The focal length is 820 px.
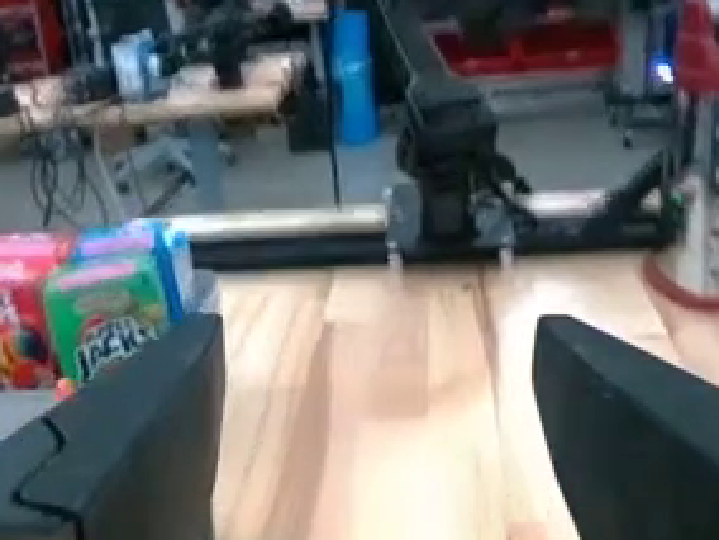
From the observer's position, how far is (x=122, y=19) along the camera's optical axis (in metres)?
3.60

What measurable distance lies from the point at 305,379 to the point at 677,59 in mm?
389

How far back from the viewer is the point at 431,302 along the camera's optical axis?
29.26 inches

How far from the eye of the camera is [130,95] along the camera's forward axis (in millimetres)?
2181

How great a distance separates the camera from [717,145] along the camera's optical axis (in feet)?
2.14

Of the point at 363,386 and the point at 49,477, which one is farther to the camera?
the point at 363,386

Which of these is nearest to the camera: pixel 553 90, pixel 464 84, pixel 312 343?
pixel 312 343

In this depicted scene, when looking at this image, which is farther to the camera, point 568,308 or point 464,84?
point 464,84

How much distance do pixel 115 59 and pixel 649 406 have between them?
2334mm

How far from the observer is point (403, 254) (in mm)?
821

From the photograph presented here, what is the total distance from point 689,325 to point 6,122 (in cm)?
194.9

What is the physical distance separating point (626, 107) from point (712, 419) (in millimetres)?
4591

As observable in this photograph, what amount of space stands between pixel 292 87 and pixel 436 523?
6.346 feet

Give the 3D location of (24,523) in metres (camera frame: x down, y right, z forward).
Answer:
(0.018, -0.023, 0.057)

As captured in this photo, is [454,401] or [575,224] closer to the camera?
[454,401]

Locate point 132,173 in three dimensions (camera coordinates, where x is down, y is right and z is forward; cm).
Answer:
(-48.5, -114.4, 404.3)

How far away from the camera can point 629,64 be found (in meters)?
4.38

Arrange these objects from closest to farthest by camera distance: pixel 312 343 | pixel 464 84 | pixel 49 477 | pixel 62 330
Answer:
pixel 49 477 < pixel 62 330 < pixel 312 343 < pixel 464 84

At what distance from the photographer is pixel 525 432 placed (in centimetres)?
55.4

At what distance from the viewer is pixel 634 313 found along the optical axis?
0.69 meters

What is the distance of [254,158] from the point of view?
4202 millimetres

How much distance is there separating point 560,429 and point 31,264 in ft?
1.76

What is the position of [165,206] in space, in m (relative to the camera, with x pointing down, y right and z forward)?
(-0.286, -0.876, 3.638)
